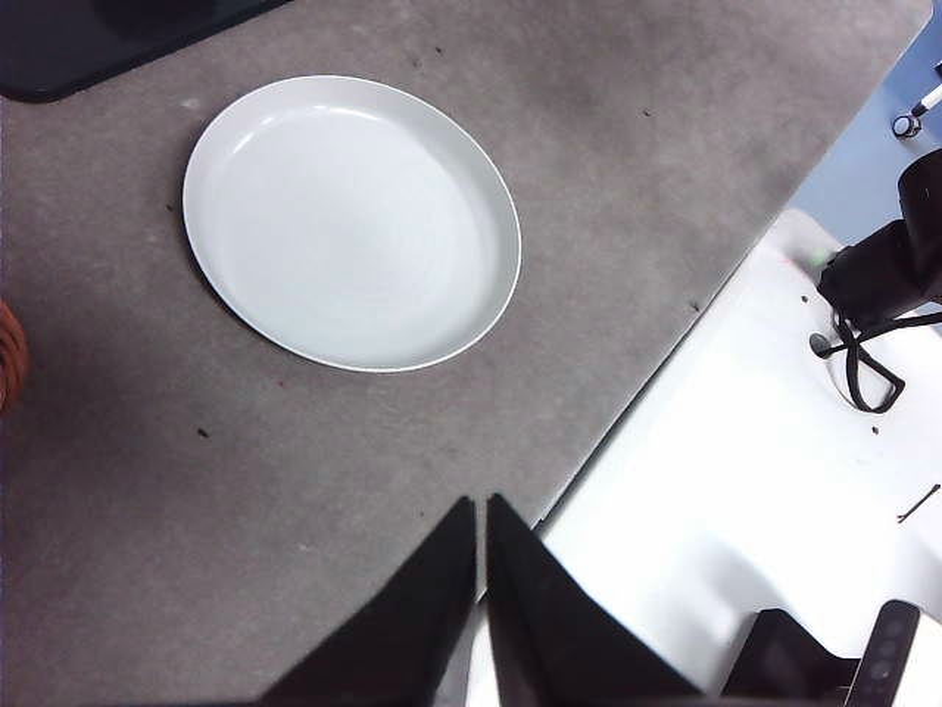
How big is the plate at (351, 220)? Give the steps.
True size: about 18.7 cm
Edge pixels: (196, 145), (508, 301)
Size in pixels = sqrt((508 - 196)^2 + (301 - 145)^2) = 349 px
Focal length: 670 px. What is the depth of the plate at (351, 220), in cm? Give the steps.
Distance from the camera = focal length * true size / size in pixels = 670 * 18.7 / 349 = 35.9 cm
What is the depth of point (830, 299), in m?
0.522
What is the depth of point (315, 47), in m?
0.424
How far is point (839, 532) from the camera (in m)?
0.432
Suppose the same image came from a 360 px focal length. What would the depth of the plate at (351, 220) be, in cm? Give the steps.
Distance from the camera = focal length * true size / size in pixels = 360 * 18.7 / 349 = 19.3 cm
